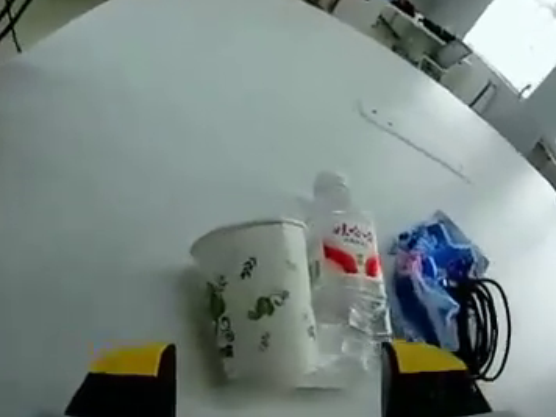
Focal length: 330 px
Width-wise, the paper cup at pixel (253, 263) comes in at 2.1 inches.
